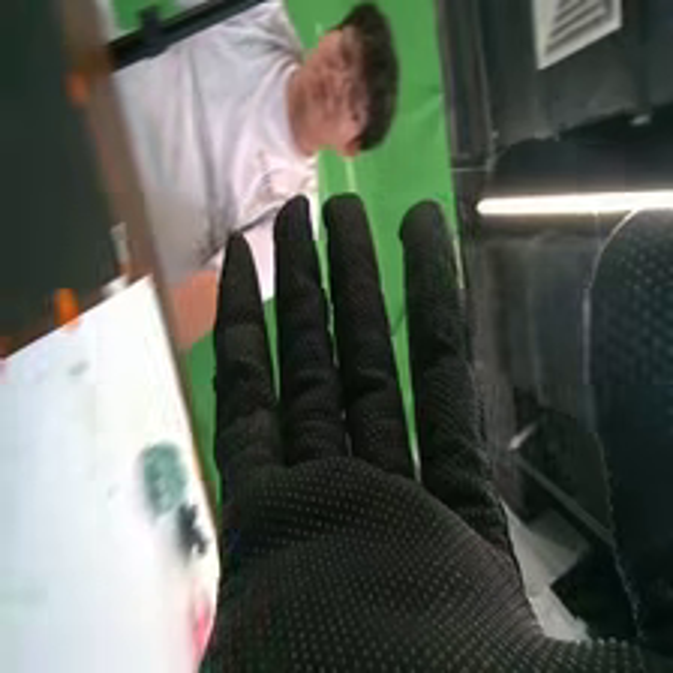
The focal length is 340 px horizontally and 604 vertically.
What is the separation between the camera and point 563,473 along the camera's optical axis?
2304 millimetres

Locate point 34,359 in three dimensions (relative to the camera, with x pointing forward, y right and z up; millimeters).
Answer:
(212, -192, -9)

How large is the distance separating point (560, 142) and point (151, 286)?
86.20 inches

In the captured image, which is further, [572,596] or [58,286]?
[572,596]

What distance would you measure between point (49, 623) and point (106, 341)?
0.475 feet

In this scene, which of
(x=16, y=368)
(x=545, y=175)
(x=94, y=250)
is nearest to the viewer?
(x=16, y=368)

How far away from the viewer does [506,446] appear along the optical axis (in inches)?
105.30

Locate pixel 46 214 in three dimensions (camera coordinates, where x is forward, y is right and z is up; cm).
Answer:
(25.1, -21.8, 5.0)

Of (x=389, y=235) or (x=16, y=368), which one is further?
(x=389, y=235)

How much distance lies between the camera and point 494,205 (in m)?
2.283

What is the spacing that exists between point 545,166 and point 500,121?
1.200ft

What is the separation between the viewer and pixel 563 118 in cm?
187.4

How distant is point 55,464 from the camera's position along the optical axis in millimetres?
213

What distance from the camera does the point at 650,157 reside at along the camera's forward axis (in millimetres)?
1531

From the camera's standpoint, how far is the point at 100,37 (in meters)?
0.430

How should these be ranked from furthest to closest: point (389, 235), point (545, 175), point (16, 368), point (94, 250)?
point (545, 175) > point (389, 235) > point (94, 250) > point (16, 368)

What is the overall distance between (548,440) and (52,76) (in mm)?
2745

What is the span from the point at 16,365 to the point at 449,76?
2767 millimetres

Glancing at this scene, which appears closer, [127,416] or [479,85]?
[127,416]

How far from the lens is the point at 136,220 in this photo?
413 millimetres

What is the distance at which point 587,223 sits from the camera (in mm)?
1777

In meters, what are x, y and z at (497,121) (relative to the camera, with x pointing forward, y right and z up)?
(2.258, 1.053, 0.800)

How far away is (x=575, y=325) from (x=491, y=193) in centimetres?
71.8
